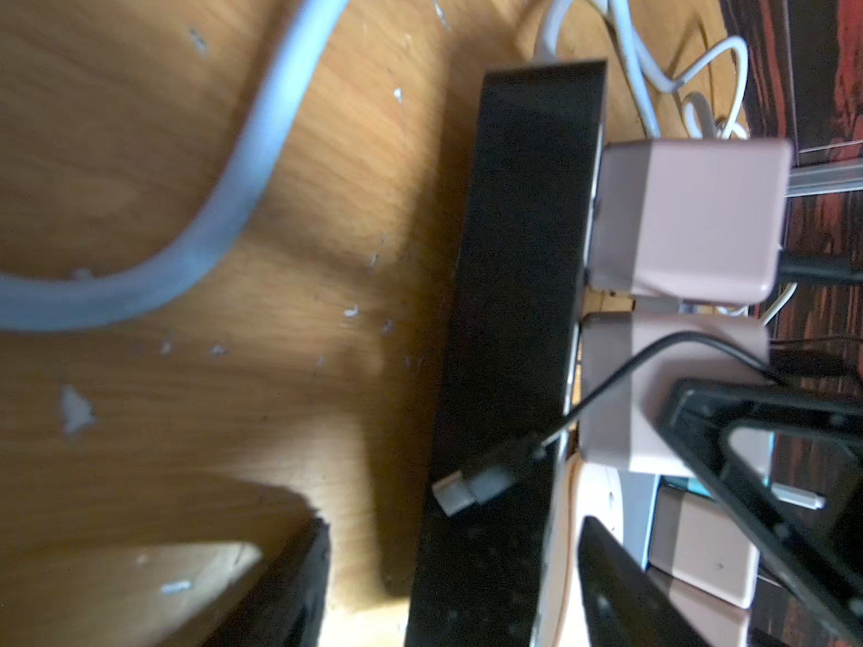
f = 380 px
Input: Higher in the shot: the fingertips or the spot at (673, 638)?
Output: The fingertips.
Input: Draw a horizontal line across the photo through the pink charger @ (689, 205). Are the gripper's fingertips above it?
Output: No.
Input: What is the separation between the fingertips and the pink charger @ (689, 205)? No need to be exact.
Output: 0.10 metres.
